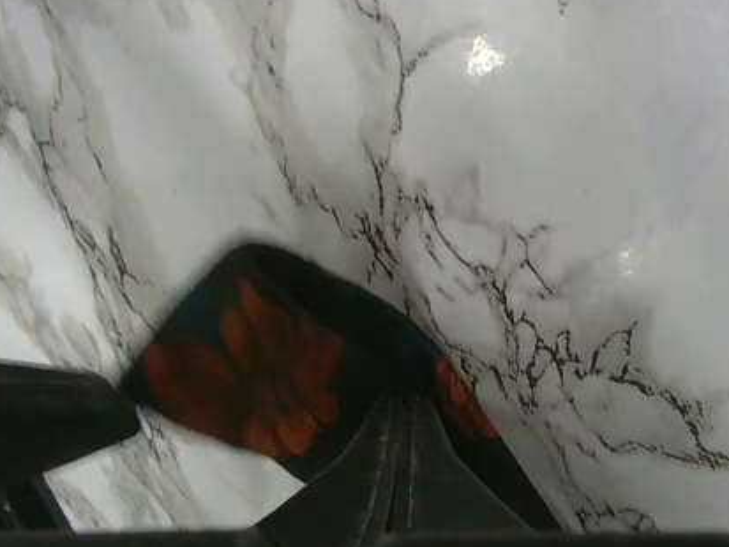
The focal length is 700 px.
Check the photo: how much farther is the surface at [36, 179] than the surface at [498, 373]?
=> approx. 8.4cm
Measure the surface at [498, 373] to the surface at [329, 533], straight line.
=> approx. 7.2cm
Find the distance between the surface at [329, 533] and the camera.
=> approx. 7.6cm
